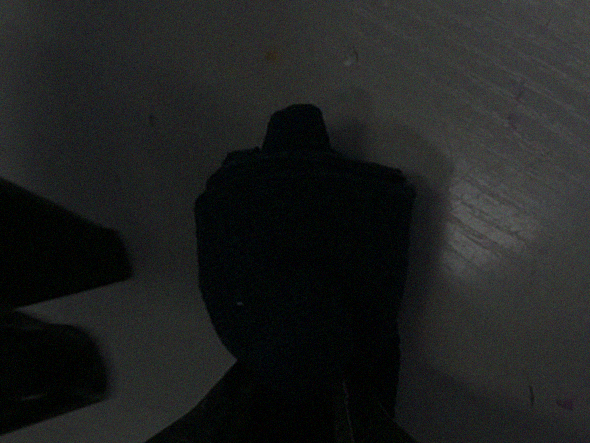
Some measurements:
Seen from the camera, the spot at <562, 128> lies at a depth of 11.6 cm.
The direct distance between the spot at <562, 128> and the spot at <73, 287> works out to 13.0 cm.
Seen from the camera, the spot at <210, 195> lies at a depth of 12.9 cm.
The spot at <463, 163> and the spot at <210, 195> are 4.9 cm apart.
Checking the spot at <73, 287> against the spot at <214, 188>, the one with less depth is the spot at <214, 188>.
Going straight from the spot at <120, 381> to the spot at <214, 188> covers 10.5 cm.
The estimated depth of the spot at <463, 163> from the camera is 12.8 cm.
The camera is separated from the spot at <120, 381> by 20.8 cm.
